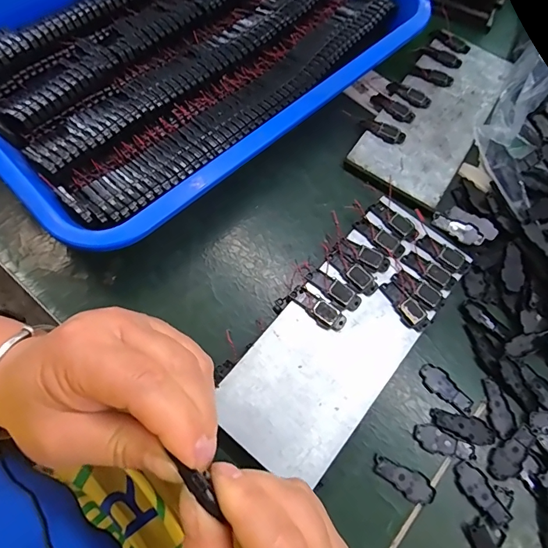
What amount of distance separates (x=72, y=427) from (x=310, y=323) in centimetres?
15.0

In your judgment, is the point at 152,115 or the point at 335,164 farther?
the point at 335,164

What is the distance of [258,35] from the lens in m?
0.338

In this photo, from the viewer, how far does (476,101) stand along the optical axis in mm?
370

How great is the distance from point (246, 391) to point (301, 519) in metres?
0.099

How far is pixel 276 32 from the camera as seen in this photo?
34.4 centimetres

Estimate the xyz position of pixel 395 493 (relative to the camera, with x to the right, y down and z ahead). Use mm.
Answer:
(73, 133, 251)

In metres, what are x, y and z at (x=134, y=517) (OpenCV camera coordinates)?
(-0.088, 0.153, 0.261)

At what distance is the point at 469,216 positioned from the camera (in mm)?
320

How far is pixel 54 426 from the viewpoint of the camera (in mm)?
168

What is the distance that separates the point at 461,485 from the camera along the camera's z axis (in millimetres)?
253

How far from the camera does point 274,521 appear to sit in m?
0.149

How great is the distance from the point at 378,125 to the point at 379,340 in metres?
0.182

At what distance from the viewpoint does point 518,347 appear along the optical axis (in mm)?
287

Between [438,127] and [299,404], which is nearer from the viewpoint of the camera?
[299,404]

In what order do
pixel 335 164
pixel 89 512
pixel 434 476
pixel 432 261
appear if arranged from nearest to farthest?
pixel 89 512 < pixel 434 476 < pixel 432 261 < pixel 335 164

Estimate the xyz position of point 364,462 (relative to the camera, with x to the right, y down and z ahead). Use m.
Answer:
(0.056, 0.117, 0.257)

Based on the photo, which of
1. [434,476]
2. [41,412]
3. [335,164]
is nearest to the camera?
[41,412]

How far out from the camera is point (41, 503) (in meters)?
0.206

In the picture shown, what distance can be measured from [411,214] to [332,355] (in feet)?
0.397

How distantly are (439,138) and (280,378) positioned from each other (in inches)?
9.56

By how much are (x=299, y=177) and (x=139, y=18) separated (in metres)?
0.190
